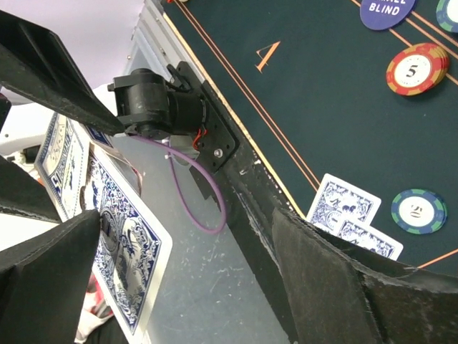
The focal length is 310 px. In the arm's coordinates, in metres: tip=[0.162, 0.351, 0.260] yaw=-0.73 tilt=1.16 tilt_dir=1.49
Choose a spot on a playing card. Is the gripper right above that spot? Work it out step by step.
Playing card: pixel (340, 200)
Going straight down, the gripper lands at: (182, 231)
Gap right in the image: about -0.053 m, after correcting for the viewing angle (in raw pixels, the point is right of the landing spot)
Gap up in the image: about 0.002 m
Image right, in the arm's axes = (cos(yaw), sin(yaw)) = (cos(-0.73), sin(-0.73)) = (0.745, -0.667)
Image up, in the arm's axes = (-sin(yaw), cos(yaw)) = (0.667, 0.745)
Move = gap right * image right + gap up * image up = -0.053 * (0.745, -0.667) + 0.002 * (0.667, 0.745) = (-0.038, 0.037) m
Goal = tip + move = (0.162, 0.351) + (-0.038, 0.037) = (0.124, 0.388) m
Length of the move = sqrt((-0.038)^2 + 0.037^2) = 0.053 m
Lined up (within 0.02 m)? 0.053 >= 0.02, so no
